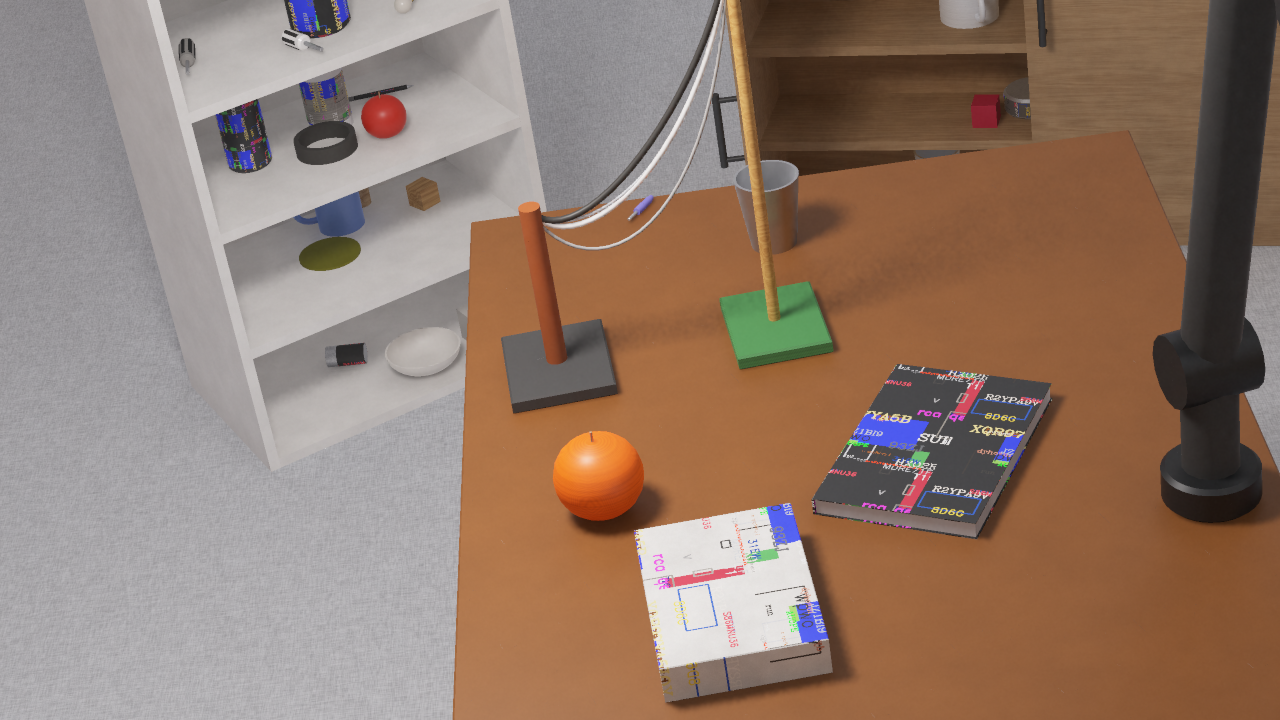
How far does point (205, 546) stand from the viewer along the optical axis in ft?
11.992

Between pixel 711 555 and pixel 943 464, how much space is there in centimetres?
24.2

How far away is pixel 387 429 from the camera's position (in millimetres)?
3848

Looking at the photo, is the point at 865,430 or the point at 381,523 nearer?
the point at 865,430

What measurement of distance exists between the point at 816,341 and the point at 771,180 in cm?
25.9

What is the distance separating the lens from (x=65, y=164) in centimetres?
476.8

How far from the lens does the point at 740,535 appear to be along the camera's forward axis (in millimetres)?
2190

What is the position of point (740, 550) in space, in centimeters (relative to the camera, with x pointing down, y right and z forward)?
(16.2, 8.6, 217.2)

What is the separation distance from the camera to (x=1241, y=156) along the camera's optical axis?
76.69 inches

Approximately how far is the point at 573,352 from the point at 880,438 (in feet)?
1.172

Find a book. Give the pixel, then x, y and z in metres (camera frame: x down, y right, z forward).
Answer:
(934,451), at (0.082, 0.264, 2.286)

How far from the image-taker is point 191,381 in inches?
158.30

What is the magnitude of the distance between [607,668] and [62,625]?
162.4cm

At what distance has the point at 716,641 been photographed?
6.801ft

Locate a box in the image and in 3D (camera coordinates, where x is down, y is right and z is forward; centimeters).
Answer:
[731,603], at (20.2, 7.6, 211.2)

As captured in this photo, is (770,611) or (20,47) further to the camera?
(20,47)

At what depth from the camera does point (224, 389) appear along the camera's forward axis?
3850 millimetres

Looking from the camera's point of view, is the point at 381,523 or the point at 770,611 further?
the point at 381,523

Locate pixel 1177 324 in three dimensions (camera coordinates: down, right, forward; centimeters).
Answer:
(-3.4, 51.4, 243.7)
